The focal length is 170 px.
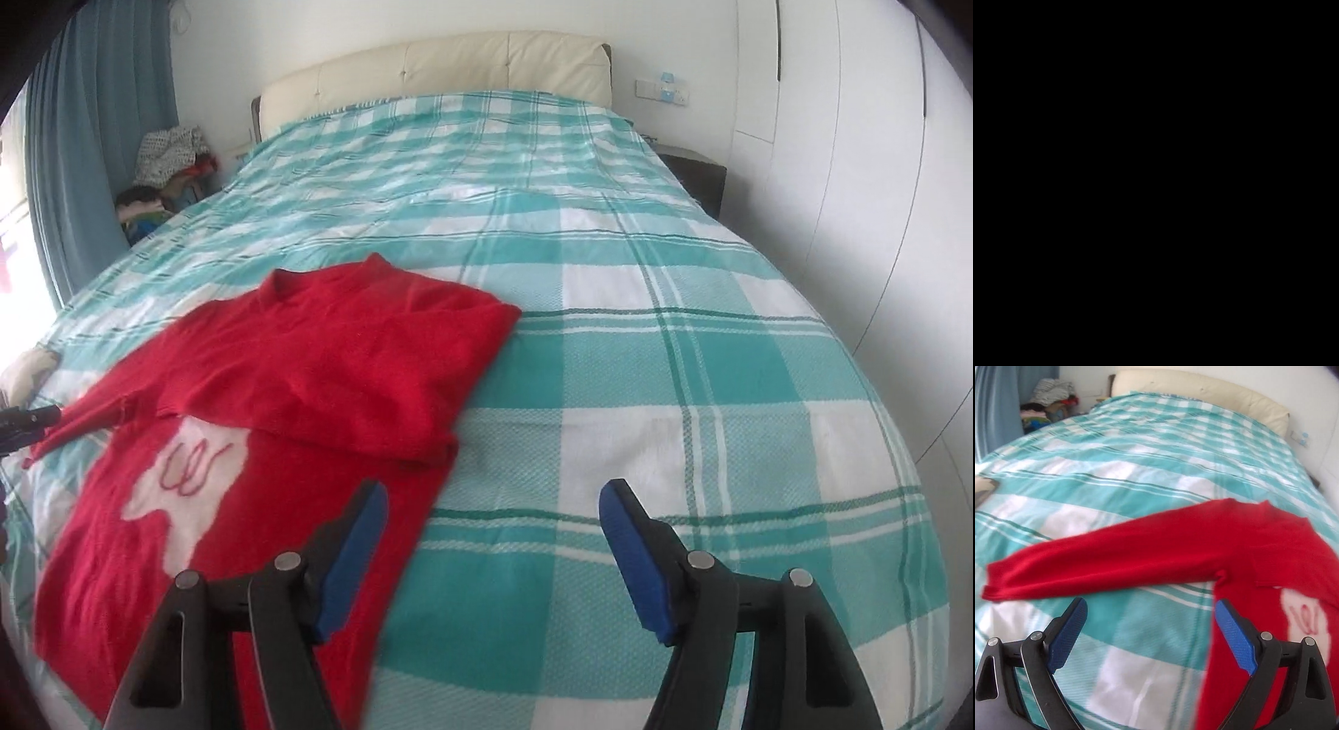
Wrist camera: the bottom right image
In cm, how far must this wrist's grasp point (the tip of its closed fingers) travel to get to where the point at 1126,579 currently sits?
6.6

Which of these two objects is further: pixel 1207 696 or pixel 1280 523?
pixel 1280 523

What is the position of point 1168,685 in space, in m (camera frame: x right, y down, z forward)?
(0.013, 0.130, 0.125)

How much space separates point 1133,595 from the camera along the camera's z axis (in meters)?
0.186

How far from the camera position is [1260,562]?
22.5 cm

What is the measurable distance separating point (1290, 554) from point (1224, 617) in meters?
0.240

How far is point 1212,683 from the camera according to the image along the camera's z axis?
12.5 centimetres

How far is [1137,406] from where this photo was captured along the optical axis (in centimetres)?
97.7

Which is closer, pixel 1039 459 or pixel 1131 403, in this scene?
pixel 1039 459

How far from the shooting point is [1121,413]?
0.932 meters

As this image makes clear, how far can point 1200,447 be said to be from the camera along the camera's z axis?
58.2 cm

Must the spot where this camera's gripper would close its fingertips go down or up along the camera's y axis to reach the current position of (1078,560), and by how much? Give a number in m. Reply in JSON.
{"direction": "up", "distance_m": 0.022}

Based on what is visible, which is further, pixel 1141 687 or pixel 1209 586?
pixel 1209 586

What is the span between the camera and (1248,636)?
6.8cm

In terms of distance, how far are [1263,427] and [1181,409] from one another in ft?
2.251

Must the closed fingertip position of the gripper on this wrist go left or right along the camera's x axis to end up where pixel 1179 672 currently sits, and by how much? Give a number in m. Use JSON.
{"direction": "right", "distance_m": 0.028}

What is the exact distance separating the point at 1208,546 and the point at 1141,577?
10.3cm

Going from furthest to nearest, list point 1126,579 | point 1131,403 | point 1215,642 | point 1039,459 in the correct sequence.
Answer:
point 1131,403, point 1039,459, point 1126,579, point 1215,642

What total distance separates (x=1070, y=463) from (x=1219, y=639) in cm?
47.2

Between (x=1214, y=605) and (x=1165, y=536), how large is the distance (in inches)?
4.41

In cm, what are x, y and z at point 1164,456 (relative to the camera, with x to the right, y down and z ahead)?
(2.1, -25.0, 42.3)

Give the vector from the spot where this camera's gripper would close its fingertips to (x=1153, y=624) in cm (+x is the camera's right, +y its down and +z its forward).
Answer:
(0.3, 4.1, 3.6)

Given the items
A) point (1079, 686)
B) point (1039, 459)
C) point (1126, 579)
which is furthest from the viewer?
point (1039, 459)

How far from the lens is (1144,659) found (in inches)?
5.54

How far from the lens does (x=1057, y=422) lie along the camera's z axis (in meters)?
0.774

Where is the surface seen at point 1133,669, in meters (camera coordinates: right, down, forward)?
(-0.021, 0.113, 0.132)

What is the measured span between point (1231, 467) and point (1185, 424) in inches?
26.02
